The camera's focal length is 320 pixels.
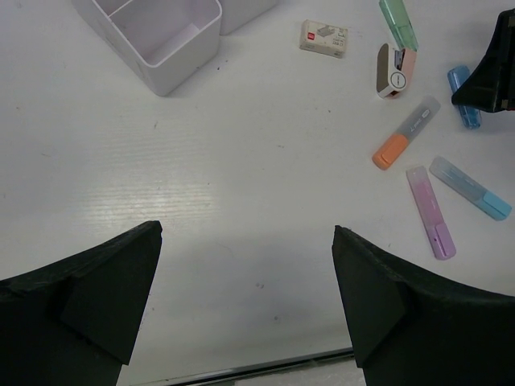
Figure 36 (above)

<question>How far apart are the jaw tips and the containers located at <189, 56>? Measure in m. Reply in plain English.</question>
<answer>Estimated at 0.241 meters.</answer>
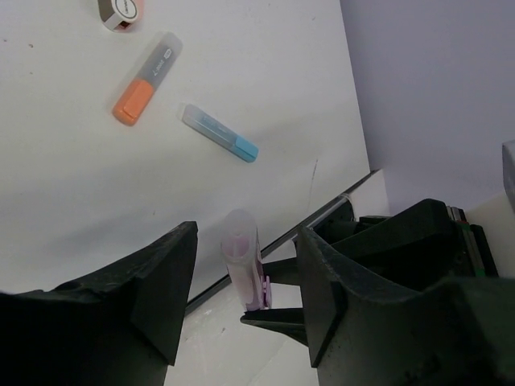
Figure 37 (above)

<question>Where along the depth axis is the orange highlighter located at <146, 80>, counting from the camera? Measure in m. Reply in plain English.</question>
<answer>I'd say 0.315 meters.</answer>
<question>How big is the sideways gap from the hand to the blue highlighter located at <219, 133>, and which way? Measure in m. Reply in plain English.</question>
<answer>Around 0.043 meters left.</answer>
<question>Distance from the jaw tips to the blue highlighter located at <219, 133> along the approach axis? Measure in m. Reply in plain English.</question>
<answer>0.223 meters more.</answer>
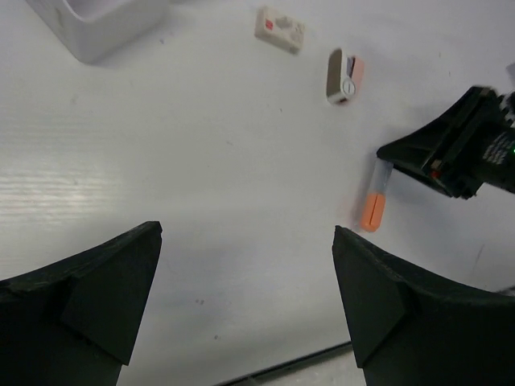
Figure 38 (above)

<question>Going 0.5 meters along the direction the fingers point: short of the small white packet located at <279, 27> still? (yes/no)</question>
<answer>No</answer>
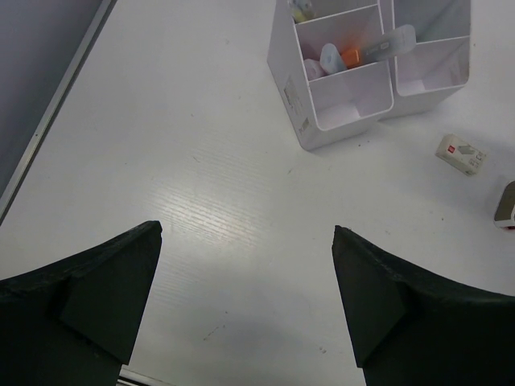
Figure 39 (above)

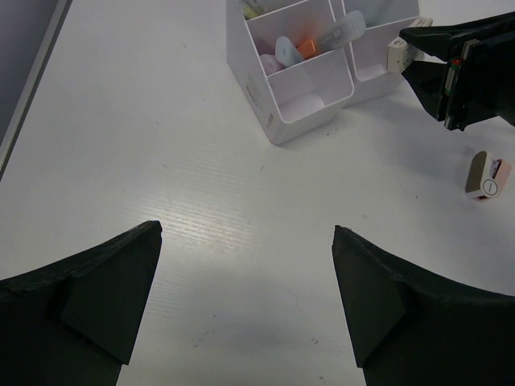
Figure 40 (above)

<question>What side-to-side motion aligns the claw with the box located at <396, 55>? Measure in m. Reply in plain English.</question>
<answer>0.144 meters right, roughly.</answer>
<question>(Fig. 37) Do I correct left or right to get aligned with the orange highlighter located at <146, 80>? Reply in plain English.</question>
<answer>Pretty sure it's left.</answer>
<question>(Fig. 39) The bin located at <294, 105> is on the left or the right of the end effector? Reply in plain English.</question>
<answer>Right, I think.</answer>
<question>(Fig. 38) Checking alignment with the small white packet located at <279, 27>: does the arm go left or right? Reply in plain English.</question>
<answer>Right, no doubt.</answer>
